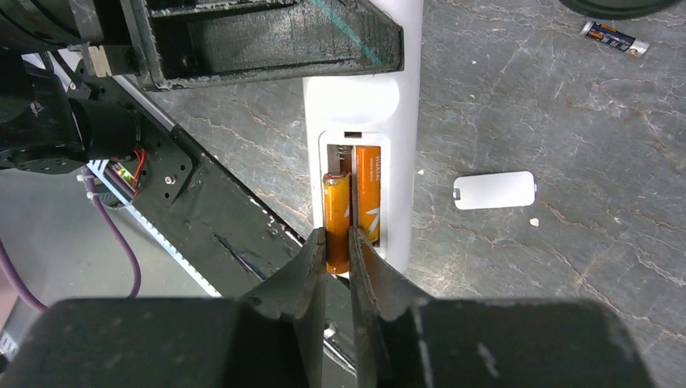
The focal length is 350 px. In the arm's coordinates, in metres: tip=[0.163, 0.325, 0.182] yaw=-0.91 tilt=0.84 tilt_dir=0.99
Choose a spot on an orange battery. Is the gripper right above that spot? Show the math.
Orange battery: pixel (336, 179)
Spot straight below the gripper: (405, 195)
Gap right in the image ≈ 0.004 m
Gap up in the image ≈ 0.025 m
Image right, in the arm's axes = (cos(yaw), sin(yaw)) = (cos(-0.91), sin(-0.91)) = (0.614, -0.790)
Image up, in the arm's axes = (-sin(yaw), cos(yaw)) = (0.790, 0.614)
Move = gap right × image right + gap up × image up = 0.004 × (0.614, -0.790) + 0.025 × (0.790, 0.614) = (0.022, 0.012) m
Target = tip + move = (0.163, 0.325) + (0.022, 0.012) = (0.185, 0.337) m
Distance to move = √(0.022² + 0.012²) = 0.025 m
Lined up (within 0.02 m)? 0.025 ≥ 0.02, so no
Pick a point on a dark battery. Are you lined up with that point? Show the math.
Dark battery: pixel (601, 32)
Spot straight below the gripper: (405, 195)
Gap right in the image ≈ 0.135 m
Gap up in the image ≈ 0.119 m
Image right, in the arm's axes = (cos(yaw), sin(yaw)) = (cos(-0.91), sin(-0.91)) = (0.614, -0.790)
Image up, in the arm's axes = (-sin(yaw), cos(yaw)) = (0.790, 0.614)
Move = gap right × image right + gap up × image up = 0.135 × (0.614, -0.790) + 0.119 × (0.790, 0.614) = (0.177, -0.034) m
Target = tip + move = (0.163, 0.325) + (0.177, -0.034) = (0.340, 0.291) m
Distance to move = √(0.177² + (-0.034)²) = 0.180 m
Lined up (within 0.02 m)? 0.180 ≥ 0.02, so no
